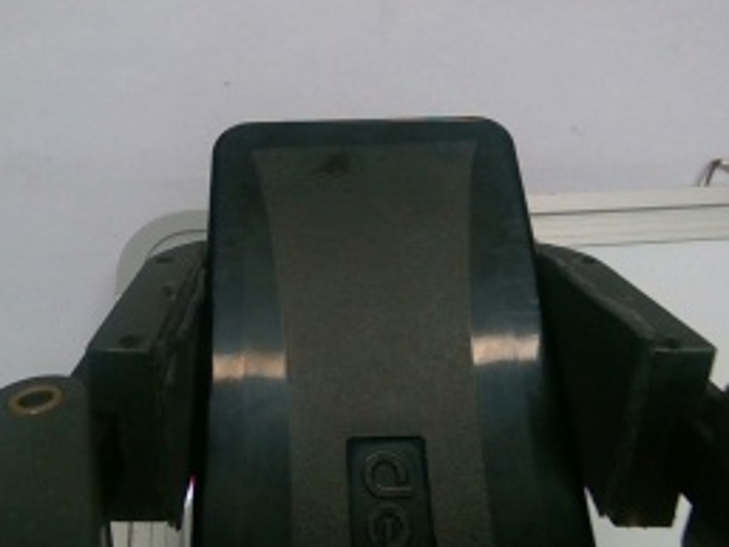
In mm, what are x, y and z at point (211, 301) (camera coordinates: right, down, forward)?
(-21, 4, 81)

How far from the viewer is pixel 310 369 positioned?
76mm

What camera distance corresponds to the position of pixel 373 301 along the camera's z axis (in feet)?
0.267

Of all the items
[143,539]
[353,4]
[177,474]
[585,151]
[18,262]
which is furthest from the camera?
[353,4]

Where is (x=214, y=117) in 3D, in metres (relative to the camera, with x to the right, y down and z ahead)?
(-0.049, -0.051, 0.197)

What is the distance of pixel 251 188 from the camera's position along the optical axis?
0.088 m

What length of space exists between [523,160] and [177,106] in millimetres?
113

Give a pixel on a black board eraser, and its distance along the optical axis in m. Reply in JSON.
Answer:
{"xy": [364, 367], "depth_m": 0.077}

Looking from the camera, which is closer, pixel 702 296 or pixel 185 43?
pixel 702 296

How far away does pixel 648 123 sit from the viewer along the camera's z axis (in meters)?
0.214

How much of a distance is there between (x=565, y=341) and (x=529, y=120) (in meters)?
0.142

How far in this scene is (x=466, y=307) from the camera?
8.2 centimetres

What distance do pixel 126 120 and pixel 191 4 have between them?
0.205 feet

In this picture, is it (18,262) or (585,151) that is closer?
(18,262)

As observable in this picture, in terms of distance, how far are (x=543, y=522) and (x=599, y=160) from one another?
156 mm

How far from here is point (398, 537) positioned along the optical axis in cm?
6.8

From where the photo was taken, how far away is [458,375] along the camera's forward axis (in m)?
0.078

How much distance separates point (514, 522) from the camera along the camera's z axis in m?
0.070
